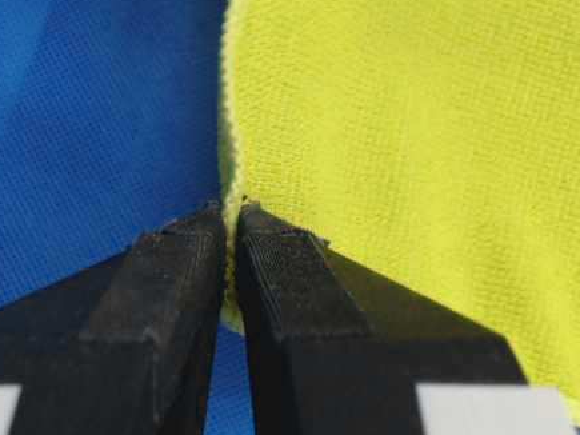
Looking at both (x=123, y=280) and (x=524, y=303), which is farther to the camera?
(x=524, y=303)

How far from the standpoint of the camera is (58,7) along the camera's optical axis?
0.593ft

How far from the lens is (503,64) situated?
181 millimetres

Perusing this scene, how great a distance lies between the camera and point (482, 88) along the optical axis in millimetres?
182

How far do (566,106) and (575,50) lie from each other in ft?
0.039

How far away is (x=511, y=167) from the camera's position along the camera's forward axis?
18.2 cm

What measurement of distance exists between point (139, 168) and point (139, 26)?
3.2 centimetres

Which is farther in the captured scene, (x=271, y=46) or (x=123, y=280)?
(x=271, y=46)

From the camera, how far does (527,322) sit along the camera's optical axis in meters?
0.181

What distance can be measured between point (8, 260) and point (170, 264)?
0.076 meters

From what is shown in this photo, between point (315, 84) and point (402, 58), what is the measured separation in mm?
20

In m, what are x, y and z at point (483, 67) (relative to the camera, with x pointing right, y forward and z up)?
(0.041, 0.181, 0.032)

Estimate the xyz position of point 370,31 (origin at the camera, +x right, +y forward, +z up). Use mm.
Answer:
(17, 180, 39)

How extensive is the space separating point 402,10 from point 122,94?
62 millimetres

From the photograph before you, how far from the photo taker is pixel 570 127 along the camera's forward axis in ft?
0.595

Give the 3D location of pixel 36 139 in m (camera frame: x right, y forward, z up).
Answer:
(-0.054, 0.176, 0.017)

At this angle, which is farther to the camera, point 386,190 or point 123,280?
point 386,190

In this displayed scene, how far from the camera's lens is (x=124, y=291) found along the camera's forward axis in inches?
3.78

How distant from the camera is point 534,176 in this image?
182 mm

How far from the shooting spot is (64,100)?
0.583 ft
